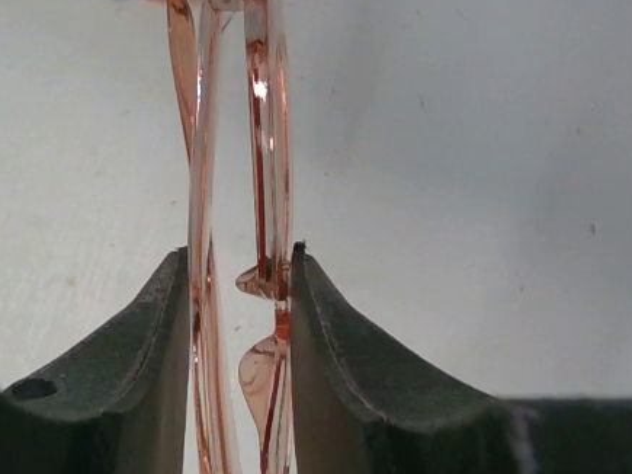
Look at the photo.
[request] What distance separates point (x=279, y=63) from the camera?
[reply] Approx. 256 mm
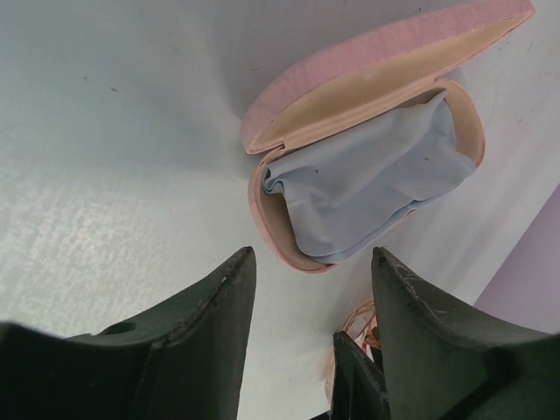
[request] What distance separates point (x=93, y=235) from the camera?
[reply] Approx. 150 mm
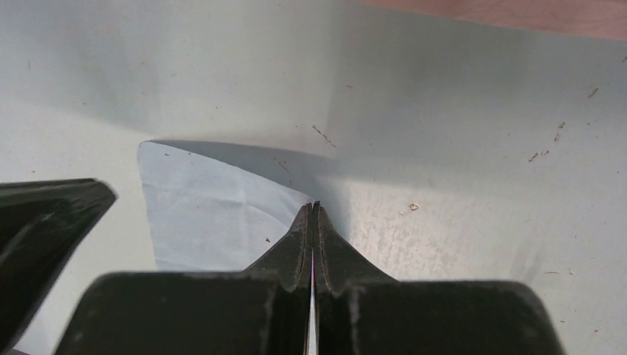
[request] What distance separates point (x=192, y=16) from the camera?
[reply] Approx. 156 mm
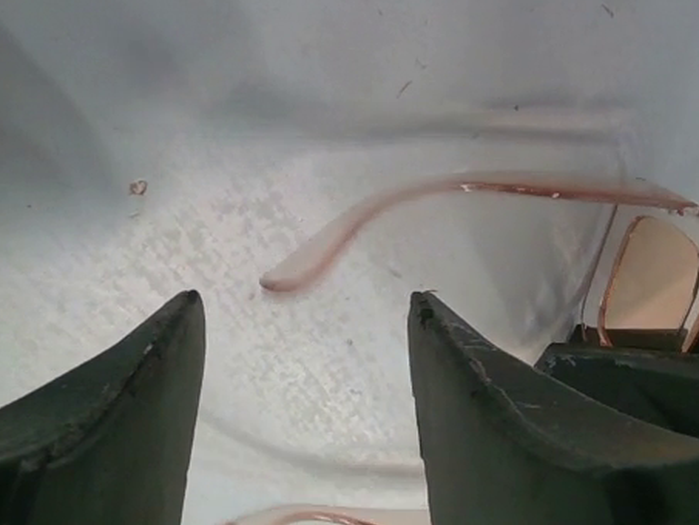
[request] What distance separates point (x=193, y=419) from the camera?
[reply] Approx. 132 mm
